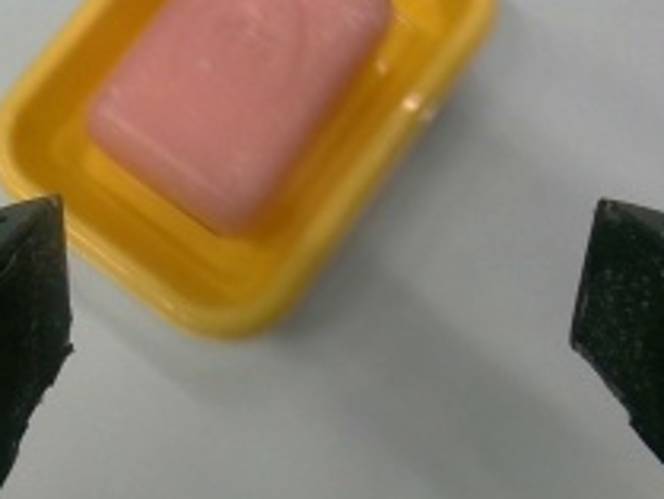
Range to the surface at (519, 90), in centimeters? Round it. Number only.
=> 22
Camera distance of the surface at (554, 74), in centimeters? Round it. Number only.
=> 22
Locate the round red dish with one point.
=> Round red dish not found.
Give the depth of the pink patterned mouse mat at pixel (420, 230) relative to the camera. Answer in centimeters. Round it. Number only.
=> Not in this picture.
